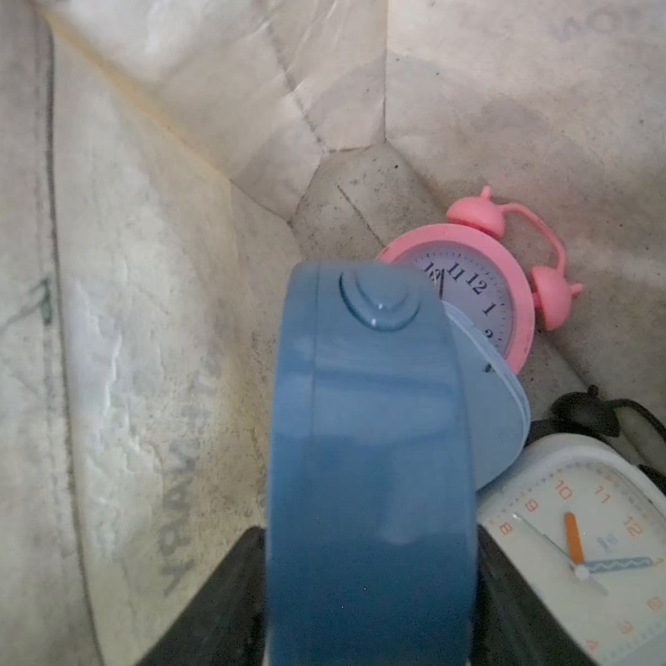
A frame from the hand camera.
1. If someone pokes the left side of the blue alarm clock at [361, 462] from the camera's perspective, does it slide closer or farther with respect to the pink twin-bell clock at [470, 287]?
closer
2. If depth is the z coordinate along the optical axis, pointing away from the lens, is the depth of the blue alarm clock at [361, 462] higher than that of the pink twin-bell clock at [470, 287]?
no
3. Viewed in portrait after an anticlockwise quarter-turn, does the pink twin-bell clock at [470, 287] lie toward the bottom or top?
top
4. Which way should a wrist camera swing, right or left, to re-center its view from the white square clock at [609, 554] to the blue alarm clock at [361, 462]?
left
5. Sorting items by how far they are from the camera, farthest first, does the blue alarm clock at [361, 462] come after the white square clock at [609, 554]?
yes
